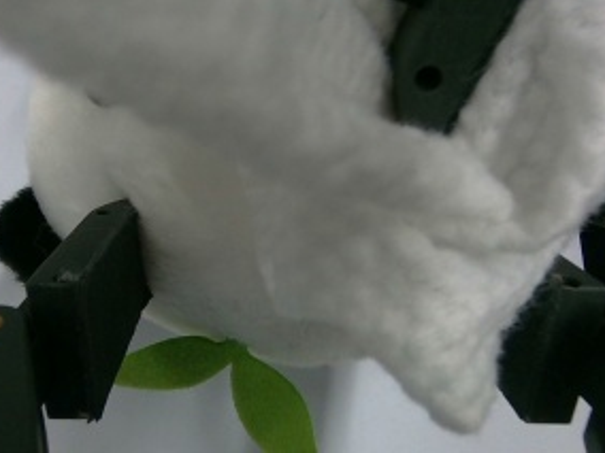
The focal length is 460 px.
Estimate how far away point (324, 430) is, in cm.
15.1
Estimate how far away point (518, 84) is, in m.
0.051
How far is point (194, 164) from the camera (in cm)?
8.0
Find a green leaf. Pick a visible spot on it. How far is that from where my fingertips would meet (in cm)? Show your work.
Where the fingertips would meet: at (288, 228), depth: about 11.4 cm
Green leaf: at (182, 362), depth: about 10.5 cm
Forward = object depth - fingertip depth = 10.5 - 11.4 = -0.9 cm
Right of the fingertips: about -2.5 cm
Down from the fingertips: about 3.0 cm
Distance = sqrt(forward^2 + right^2 + down^2) = sqrt((-0.9)^2 + (-2.5)^2 + 3.0^2) = 4.0 cm
